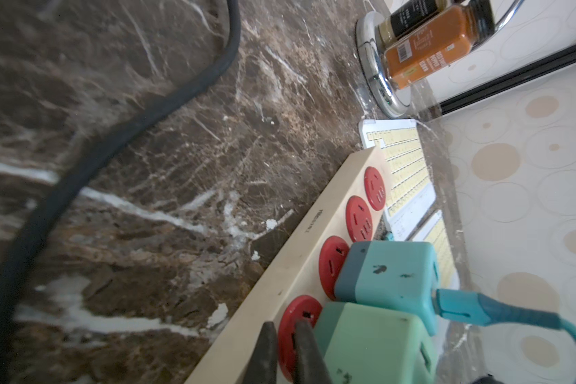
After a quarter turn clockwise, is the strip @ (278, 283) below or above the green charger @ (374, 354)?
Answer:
Above
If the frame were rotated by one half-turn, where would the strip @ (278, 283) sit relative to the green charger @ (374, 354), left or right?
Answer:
Right
